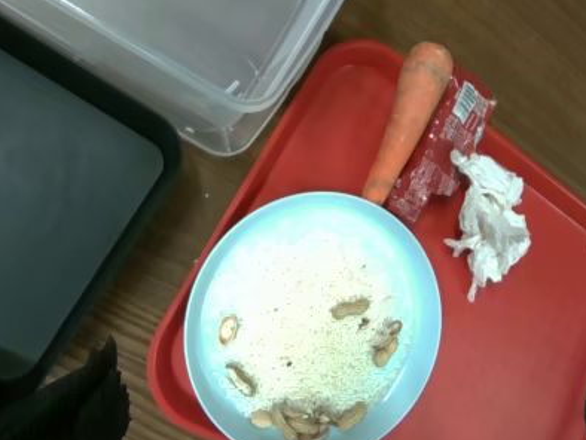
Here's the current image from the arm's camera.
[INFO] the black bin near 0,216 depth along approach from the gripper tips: 18.1 cm
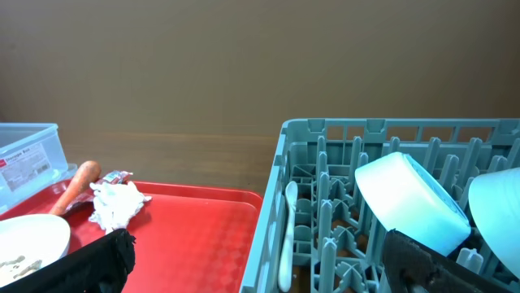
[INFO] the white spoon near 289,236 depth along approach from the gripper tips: 16.2 cm
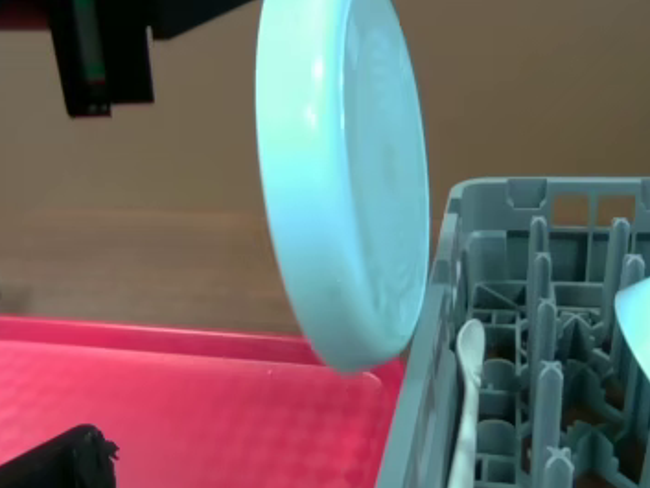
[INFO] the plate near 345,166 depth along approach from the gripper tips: 11.3 cm
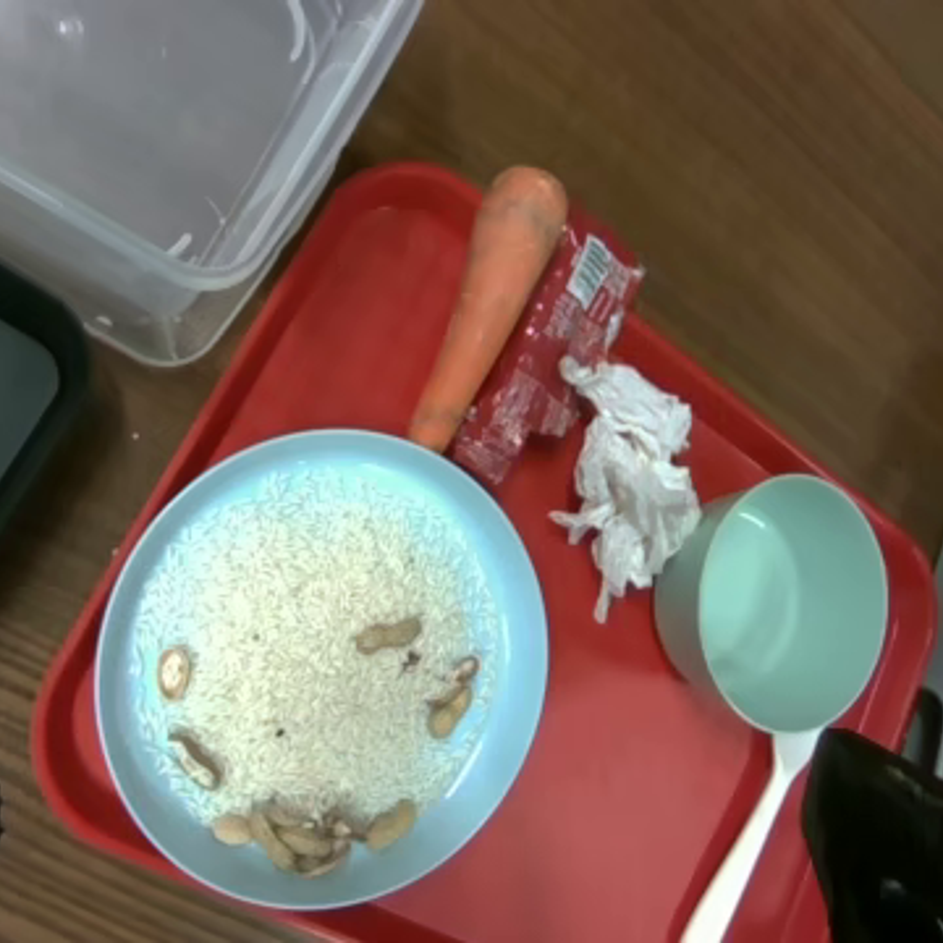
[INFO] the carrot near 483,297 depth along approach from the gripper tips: 27.7 cm
